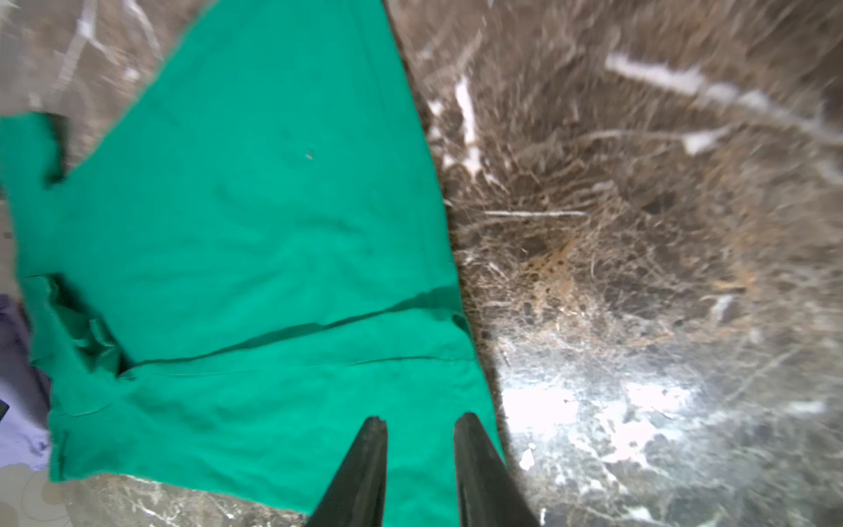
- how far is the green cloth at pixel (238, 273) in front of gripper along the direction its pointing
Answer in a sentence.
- I'd say 12.1 centimetres.
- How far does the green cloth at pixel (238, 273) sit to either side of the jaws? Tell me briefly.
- Something like 13.1 centimetres left.
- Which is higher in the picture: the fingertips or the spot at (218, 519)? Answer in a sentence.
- In the picture, the fingertips appear higher than the spot at (218, 519).
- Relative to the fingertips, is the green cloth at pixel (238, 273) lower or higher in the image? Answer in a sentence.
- The green cloth at pixel (238, 273) is higher in the image.
